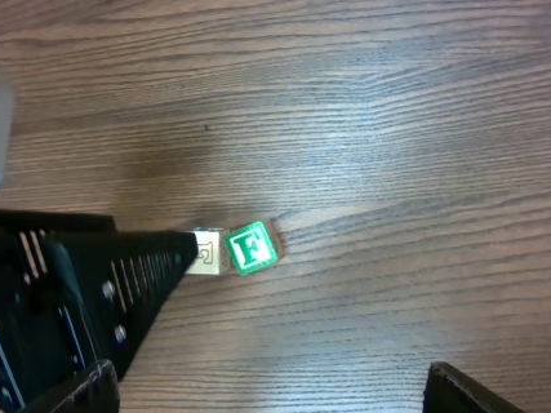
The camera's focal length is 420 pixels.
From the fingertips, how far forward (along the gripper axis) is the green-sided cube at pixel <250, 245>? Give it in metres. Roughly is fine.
About 0.18 m.
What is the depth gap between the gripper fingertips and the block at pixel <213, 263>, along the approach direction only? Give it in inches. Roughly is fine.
7 in more.
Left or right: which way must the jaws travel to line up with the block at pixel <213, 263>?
Left!
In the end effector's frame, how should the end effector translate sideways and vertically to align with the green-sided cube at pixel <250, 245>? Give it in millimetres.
The gripper should go 13 mm left and 57 mm down.
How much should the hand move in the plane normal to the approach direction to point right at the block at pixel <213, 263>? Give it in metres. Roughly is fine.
Aligning the claw with the block at pixel <213, 263> in the end effector's frame takes 0.04 m left and 0.07 m down.
